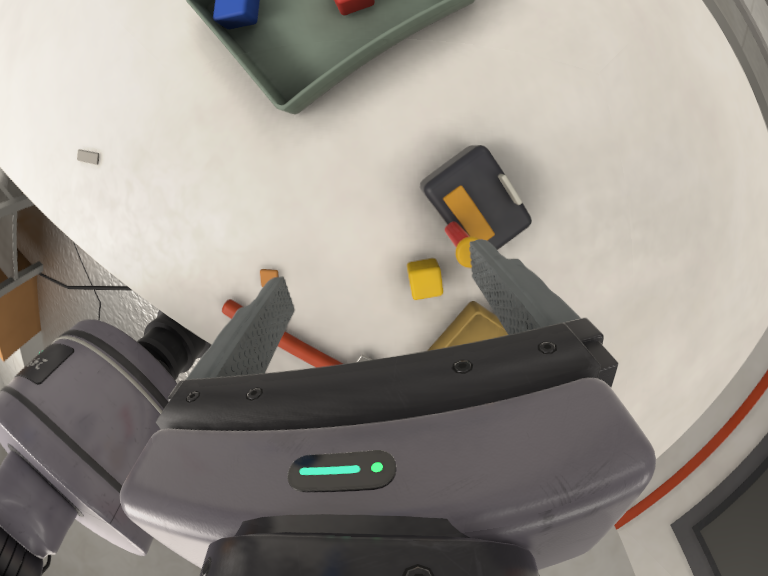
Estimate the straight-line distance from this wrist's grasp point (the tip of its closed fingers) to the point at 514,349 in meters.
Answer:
0.124

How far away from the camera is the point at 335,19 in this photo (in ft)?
0.726

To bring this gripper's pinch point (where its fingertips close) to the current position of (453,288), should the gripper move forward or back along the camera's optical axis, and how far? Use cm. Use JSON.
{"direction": "forward", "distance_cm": 15.7}

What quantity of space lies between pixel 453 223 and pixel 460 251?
0.198 ft

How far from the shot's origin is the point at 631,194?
11.39 inches

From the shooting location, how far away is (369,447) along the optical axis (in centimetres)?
5.1

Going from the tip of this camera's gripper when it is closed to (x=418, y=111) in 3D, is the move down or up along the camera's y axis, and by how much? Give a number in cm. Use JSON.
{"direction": "up", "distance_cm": 16.0}

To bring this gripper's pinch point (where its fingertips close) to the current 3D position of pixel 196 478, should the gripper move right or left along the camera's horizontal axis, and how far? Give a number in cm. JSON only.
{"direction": "left", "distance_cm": 3.3}

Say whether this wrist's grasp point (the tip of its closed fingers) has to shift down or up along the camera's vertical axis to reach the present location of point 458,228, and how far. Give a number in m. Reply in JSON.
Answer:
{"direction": "up", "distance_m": 0.040}

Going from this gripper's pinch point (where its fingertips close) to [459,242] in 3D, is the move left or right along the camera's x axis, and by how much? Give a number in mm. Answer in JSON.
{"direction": "right", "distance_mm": 54}

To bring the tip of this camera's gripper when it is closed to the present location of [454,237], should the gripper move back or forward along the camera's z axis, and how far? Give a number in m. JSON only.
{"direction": "forward", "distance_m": 0.047}

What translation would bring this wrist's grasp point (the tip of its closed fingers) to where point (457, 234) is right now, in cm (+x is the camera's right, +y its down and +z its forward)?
(5.9, -3.4, 4.7)

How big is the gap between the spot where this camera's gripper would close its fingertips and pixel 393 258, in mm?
145

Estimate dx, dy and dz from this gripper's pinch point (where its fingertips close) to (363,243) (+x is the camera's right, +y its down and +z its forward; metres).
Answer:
(-0.017, -0.039, 0.136)

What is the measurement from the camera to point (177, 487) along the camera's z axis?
1.76 inches

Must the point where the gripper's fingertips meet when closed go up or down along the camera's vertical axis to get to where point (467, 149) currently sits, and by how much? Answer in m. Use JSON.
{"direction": "up", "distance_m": 0.118}

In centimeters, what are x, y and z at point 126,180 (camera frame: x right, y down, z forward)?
(-31.6, -13.2, 28.4)

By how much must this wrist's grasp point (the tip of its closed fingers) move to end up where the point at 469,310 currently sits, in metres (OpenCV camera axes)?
(0.096, 0.031, 0.151)
